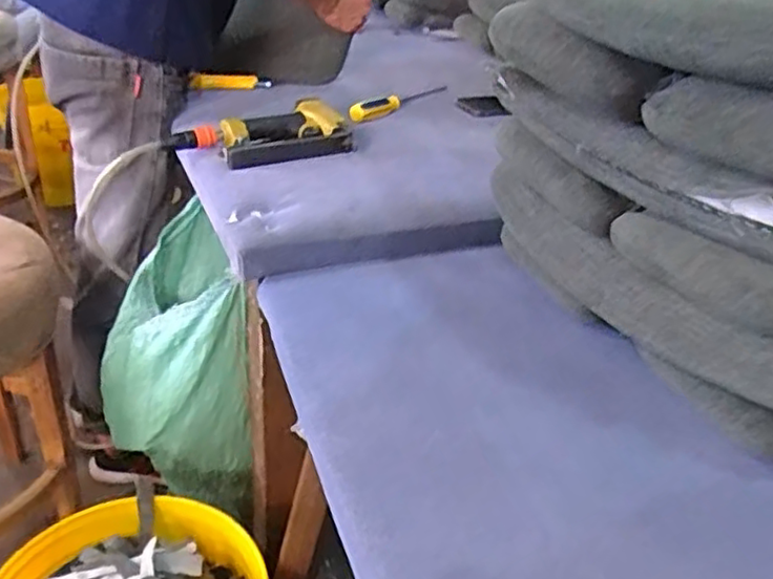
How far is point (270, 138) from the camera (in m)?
0.911
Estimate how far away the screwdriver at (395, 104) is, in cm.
114.9
